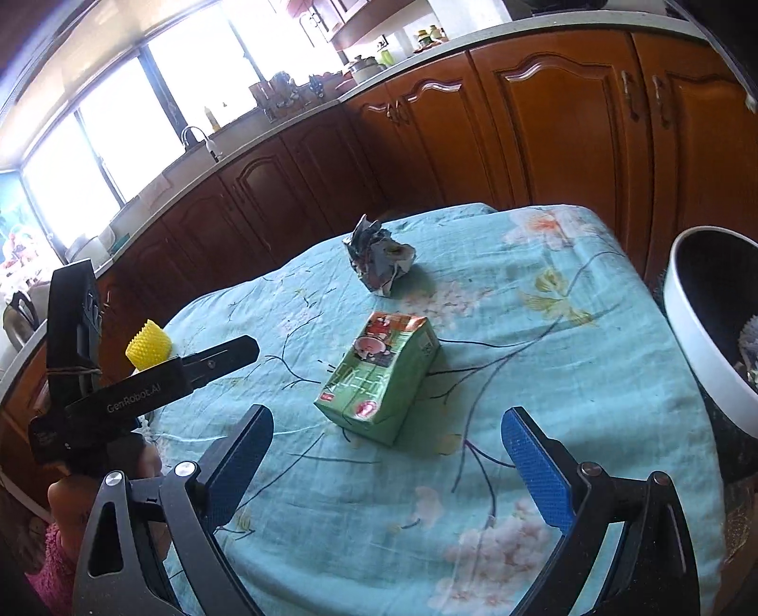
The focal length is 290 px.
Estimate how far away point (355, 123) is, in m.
1.159
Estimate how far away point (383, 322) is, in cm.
20.3
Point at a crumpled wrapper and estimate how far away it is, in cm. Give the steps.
Location: (379, 256)
Endpoints: (349, 238), (401, 276)
Apparent size = √((401 − 349)² + (276 − 238)²) = 64 px
Real size ≈ 6.1 cm
Distance = focal length × real size ÷ apparent size = 290 × 6.1 ÷ 64 = 27.6 cm
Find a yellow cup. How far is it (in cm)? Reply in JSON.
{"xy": [149, 348], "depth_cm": 39.5}
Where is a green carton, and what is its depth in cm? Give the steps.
Location: (379, 374)
Endpoints: (345, 354), (418, 389)
Apparent size = √((418 − 345)² + (389 − 354)²) = 81 px
Real size ≈ 5.3 cm
Distance = focal length × real size ÷ apparent size = 290 × 5.3 ÷ 81 = 19.0 cm
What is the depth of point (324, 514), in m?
0.149
